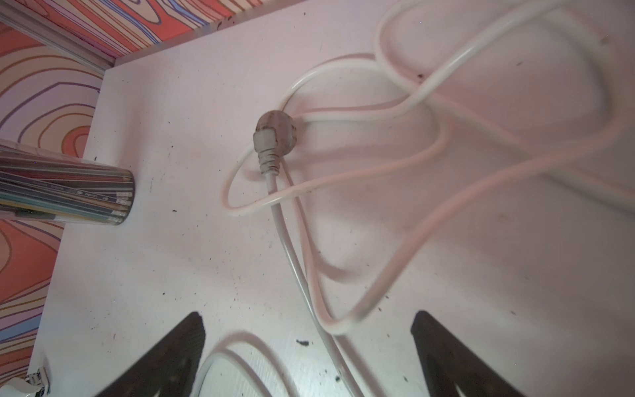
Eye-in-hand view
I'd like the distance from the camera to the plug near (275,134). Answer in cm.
About 16.3 centimeters from the camera.

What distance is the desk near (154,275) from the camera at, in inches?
11.0 inches or so.

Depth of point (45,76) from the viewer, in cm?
Roughly 44.6 centimeters from the viewpoint.

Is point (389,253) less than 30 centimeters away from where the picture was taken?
yes

